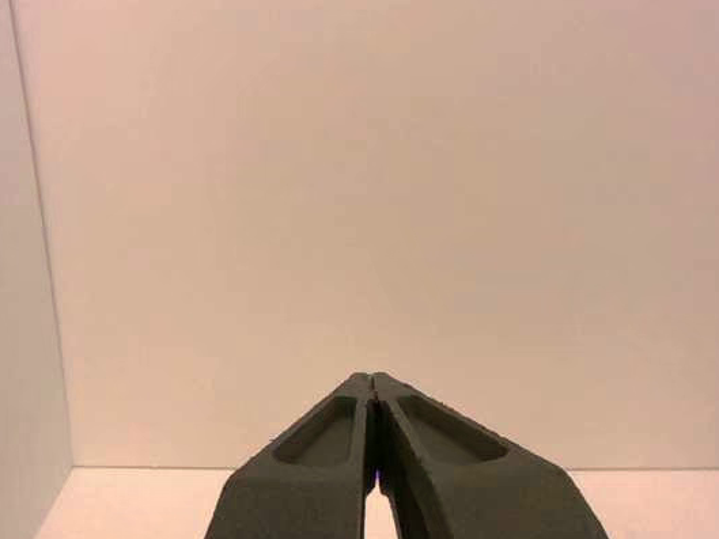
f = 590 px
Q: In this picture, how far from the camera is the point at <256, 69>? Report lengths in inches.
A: 20.6 in
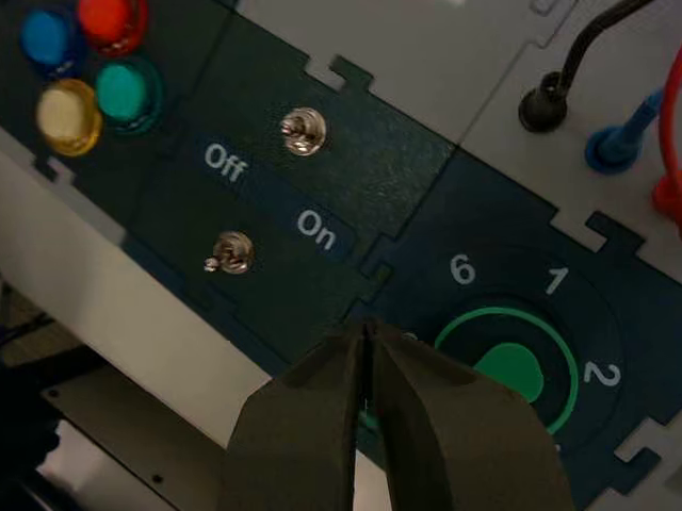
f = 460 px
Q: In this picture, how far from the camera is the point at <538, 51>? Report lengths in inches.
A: 5.4 in
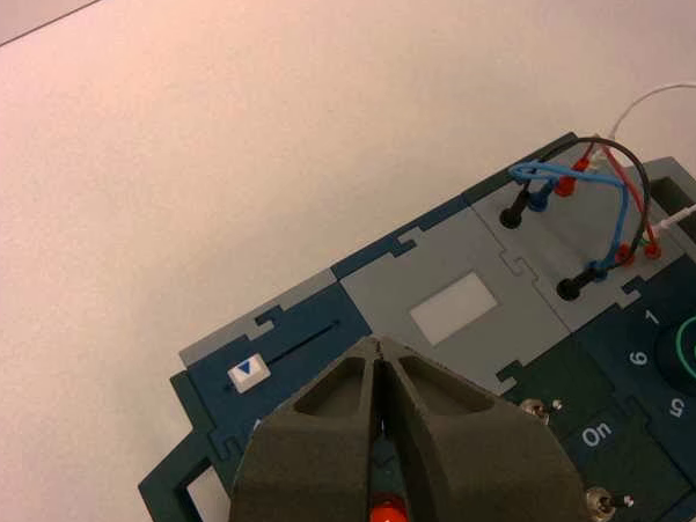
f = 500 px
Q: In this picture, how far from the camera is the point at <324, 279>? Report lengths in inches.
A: 11.7 in
